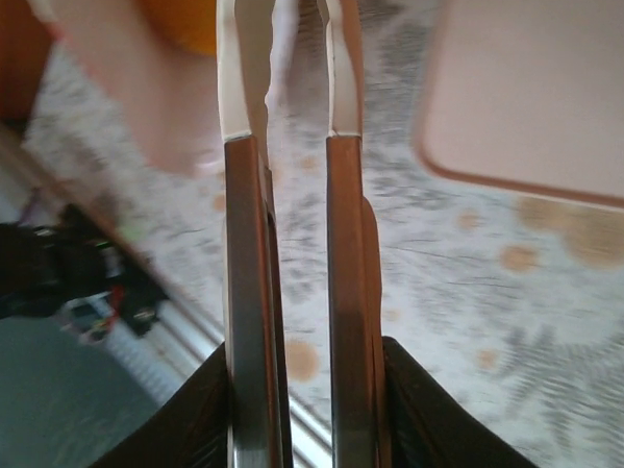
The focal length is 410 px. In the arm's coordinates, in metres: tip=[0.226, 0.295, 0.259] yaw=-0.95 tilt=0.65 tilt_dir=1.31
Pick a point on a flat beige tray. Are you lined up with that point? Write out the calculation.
Flat beige tray: pixel (527, 72)
Where the gripper would land if lowered vertically: (307, 357)
Gap right in the picture ≈ 0.063 m
Gap up in the picture ≈ 0.139 m
Picture right, in the arm's axes = (cos(yaw), sin(yaw)) = (cos(-0.95), sin(-0.95)) = (0.582, -0.813)
Picture up, in the arm's axes = (-sin(yaw), cos(yaw)) = (0.813, 0.582)
Move = gap right · picture right + gap up · picture up = 0.063 · (0.582, -0.813) + 0.139 · (0.813, 0.582) = (0.150, 0.030) m
Target = tip + move = (0.226, 0.295) + (0.150, 0.030) = (0.376, 0.325) m
Distance to move = √(0.150² + 0.030²) = 0.153 m
Lined up (within 0.02 m)? 0.153 ≥ 0.02, so no
